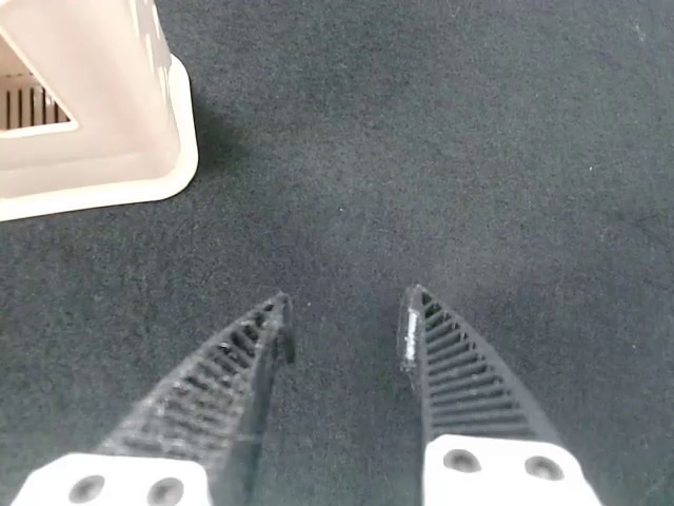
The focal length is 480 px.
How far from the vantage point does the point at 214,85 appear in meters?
0.203

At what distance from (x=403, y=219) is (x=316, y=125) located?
0.054 m

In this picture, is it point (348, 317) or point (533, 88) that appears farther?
point (533, 88)

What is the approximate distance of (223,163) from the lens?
19.3cm

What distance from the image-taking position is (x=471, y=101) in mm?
210

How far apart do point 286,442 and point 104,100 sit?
12.3 centimetres

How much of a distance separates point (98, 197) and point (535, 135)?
0.591 ft

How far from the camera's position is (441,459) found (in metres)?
0.079

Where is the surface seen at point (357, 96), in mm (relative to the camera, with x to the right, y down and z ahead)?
(11, -64, 207)

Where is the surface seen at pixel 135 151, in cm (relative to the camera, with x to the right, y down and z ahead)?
(-6.4, -3.1, 15.7)

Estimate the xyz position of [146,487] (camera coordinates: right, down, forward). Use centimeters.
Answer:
(-2.7, 3.5, 7.0)

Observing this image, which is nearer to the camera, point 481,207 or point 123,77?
point 123,77

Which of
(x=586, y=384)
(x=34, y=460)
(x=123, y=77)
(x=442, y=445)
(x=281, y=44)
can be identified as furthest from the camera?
(x=281, y=44)

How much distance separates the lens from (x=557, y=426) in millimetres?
174

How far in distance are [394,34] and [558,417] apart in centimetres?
17.3

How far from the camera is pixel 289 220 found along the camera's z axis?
18.9 centimetres

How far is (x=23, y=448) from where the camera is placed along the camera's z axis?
0.523 feet

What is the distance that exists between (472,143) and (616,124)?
0.220 ft

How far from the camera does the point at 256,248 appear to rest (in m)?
0.184

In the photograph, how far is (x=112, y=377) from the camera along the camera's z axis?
0.168 metres

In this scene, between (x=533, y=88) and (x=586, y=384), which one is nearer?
(x=586, y=384)

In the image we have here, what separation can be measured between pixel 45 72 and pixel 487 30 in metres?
0.185

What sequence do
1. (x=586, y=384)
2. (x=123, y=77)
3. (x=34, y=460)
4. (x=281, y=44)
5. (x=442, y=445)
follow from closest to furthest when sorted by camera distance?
(x=442, y=445), (x=123, y=77), (x=34, y=460), (x=586, y=384), (x=281, y=44)
